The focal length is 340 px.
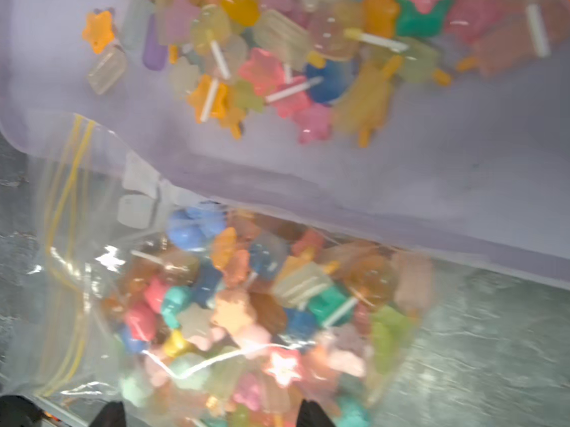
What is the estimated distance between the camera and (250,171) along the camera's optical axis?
18.5cm

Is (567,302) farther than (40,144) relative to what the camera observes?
No

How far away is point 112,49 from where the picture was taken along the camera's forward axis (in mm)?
189

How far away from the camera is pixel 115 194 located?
7.87 inches

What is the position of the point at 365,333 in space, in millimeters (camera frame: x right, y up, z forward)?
(38, -56, 177)

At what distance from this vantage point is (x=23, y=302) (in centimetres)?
22.5

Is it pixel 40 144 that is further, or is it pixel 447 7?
pixel 40 144

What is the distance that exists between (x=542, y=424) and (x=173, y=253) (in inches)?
7.62

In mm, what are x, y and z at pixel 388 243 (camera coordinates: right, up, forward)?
(48, -14, 180)

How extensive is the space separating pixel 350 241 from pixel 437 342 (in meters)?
0.062

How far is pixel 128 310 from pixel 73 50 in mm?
157

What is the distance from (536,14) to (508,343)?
0.423 ft

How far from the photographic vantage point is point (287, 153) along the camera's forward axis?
181mm

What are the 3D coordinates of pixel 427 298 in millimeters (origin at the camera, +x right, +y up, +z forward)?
(66, -39, 182)

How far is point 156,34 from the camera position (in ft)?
0.603

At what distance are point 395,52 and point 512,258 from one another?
3.86 inches

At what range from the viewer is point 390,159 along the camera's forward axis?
0.176 metres

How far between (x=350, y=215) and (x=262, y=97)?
0.231 feet

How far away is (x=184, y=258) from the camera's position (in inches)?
7.42

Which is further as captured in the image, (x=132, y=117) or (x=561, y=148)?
(x=132, y=117)

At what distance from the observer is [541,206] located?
0.559ft
